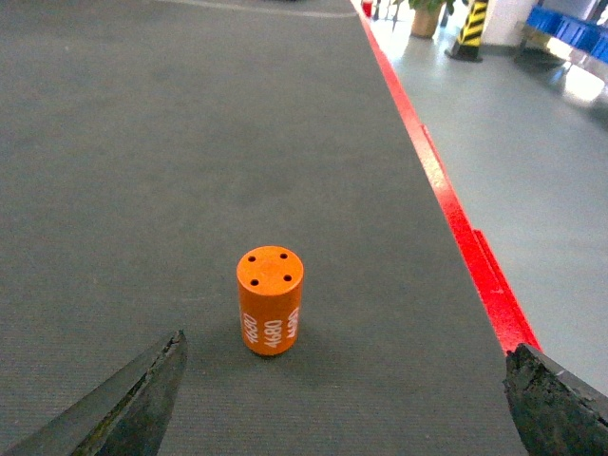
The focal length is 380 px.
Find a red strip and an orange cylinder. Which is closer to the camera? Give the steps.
Red strip: at (507, 318), depth ≈ 34.1 cm
Orange cylinder: at (269, 271), depth ≈ 25.1 cm
Compare the depths: 25.1 < 34.1
Answer: orange cylinder
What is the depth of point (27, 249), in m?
0.355
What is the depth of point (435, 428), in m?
0.262
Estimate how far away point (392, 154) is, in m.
0.556
